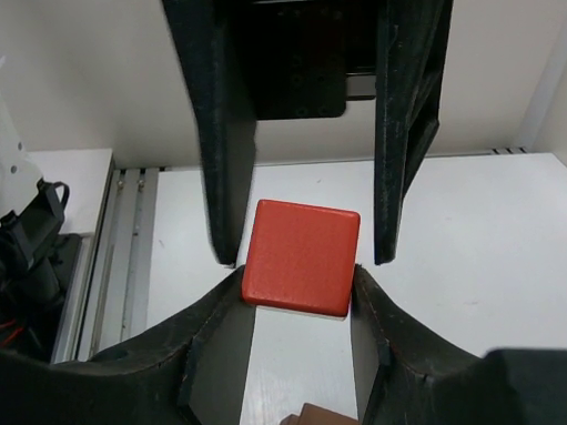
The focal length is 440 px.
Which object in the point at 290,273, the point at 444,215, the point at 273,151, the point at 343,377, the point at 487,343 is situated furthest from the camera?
the point at 273,151

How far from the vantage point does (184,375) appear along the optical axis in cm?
7.3

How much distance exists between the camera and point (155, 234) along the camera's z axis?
0.577 metres

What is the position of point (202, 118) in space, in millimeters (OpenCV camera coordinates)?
(-24, -28, 132)

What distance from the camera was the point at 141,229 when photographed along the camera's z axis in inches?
23.35

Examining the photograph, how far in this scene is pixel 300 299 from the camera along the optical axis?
117mm

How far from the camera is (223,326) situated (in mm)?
99

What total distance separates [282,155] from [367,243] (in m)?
0.256

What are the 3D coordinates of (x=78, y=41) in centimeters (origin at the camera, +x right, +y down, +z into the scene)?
(-27.0, -22.6, 59.8)

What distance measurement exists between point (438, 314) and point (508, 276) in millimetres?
124

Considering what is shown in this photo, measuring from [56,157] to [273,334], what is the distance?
0.453 meters

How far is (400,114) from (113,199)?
58.7cm

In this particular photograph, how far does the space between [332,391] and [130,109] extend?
49.4 cm

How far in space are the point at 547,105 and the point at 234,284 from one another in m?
0.848

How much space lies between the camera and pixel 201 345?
8.2cm

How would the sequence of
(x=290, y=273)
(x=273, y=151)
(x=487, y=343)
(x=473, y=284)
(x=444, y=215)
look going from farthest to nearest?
(x=273, y=151) → (x=444, y=215) → (x=473, y=284) → (x=487, y=343) → (x=290, y=273)

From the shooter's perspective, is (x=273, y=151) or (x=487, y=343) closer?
(x=487, y=343)

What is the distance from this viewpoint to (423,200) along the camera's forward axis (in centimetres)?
64.7

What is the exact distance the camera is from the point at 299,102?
18.1 cm

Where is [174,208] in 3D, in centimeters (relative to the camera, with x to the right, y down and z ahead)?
(-15.0, -0.6, 61.8)

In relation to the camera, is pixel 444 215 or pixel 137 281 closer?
pixel 137 281

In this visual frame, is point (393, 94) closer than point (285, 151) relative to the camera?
Yes

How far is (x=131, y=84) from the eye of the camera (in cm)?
64.4
